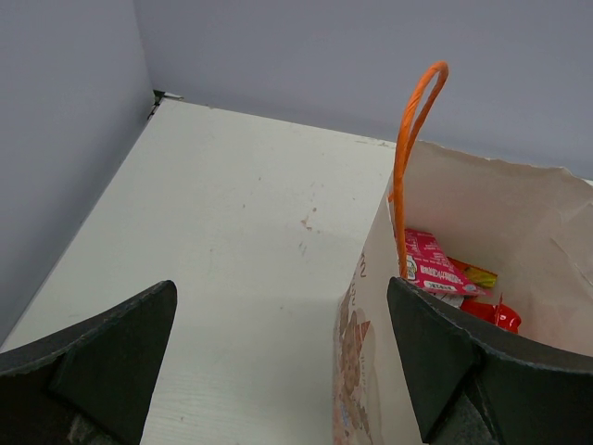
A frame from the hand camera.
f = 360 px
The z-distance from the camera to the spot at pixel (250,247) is 49.9 centimeters.
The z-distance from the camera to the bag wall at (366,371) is 22.8 centimeters.
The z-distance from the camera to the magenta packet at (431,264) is 31.5 centimeters.
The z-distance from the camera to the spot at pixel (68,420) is 7.7 centimeters.
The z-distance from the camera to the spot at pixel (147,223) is 50.1 centimeters.
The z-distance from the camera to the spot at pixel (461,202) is 30.6 centimeters.
